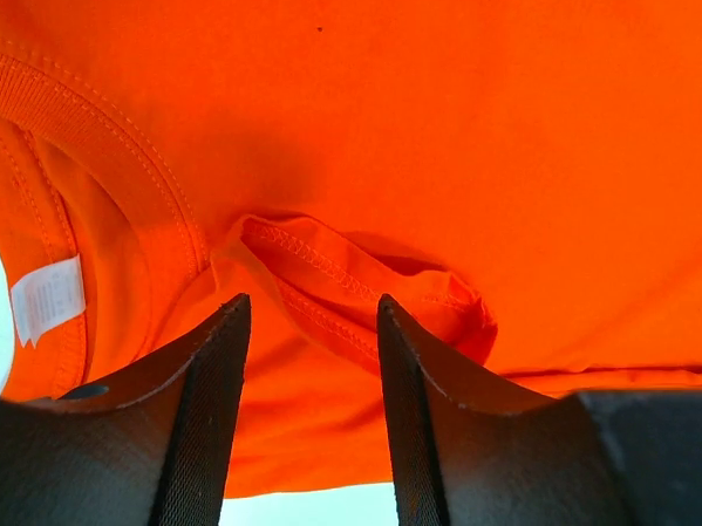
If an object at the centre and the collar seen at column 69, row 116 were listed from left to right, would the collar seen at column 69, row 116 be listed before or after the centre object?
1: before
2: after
1
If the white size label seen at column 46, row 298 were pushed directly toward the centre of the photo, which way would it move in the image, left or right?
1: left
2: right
2
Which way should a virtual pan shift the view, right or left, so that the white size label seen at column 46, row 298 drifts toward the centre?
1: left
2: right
1
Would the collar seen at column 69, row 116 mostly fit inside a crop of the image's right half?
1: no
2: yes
1
